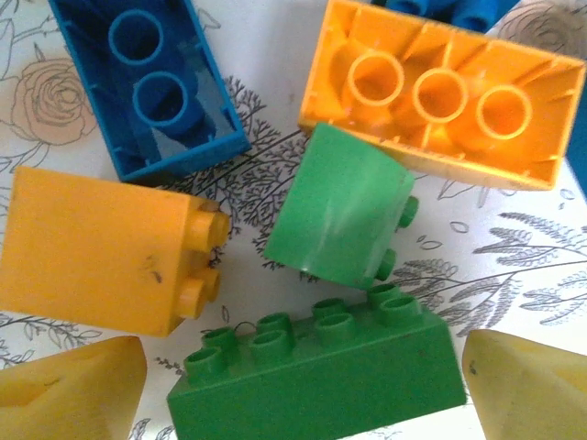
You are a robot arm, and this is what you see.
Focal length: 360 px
Check if the point at x=27, y=334 is closer to camera than the small green lego at x=339, y=206. Write 1 for yes and 0 for no.
0
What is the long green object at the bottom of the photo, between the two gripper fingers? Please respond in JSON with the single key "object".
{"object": "toy building brick"}
How far apart are the small green lego at x=339, y=206 and the long green lego at x=312, y=380 in real space, point to point in meters? Leave out the unit.
0.038
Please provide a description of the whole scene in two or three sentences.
Several toy building bricks in blue, orange and green lie scattered on a pale surface printed with flowers and leaves. They rest in various orientations, some showing their studs and others their hollow undersides. Two yellowish gripper fingers are visible at the lower left and lower right edges.
Depth of the long green lego at x=312, y=380 from the viewer in meters? Leave out the unit.
0.077
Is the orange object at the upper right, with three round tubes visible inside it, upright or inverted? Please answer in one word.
Inverted
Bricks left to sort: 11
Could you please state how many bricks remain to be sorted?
11 bricks
So how far away from us is the point at x=376, y=297 in this picture in meters? Leave out the unit.
0.094
